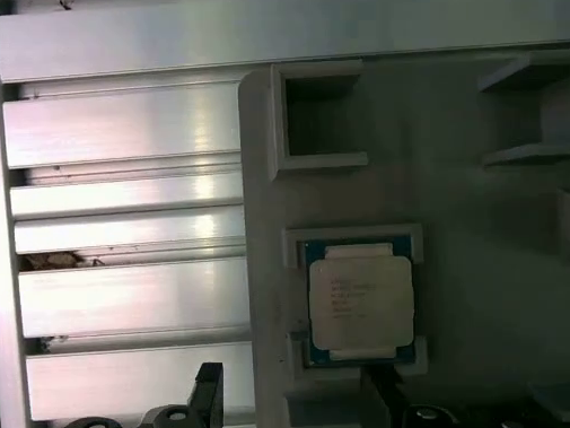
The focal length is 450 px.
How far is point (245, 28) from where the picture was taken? about 0.202 m
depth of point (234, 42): about 0.202 m
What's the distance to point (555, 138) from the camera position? about 0.194 m
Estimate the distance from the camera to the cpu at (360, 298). about 0.189 m
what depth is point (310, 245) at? about 0.190 m
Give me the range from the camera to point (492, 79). about 0.191 m
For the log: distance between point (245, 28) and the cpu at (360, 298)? about 0.131 m
